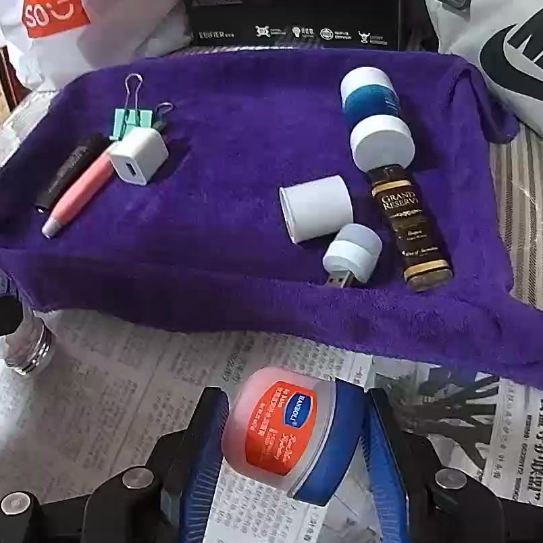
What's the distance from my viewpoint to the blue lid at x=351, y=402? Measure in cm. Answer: Around 11.0 cm.
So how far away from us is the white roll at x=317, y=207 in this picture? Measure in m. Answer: Around 0.197 m.
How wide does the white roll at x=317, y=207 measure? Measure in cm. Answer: Around 3.4 cm.
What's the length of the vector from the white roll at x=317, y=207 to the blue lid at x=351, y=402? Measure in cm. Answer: Around 11.2 cm.
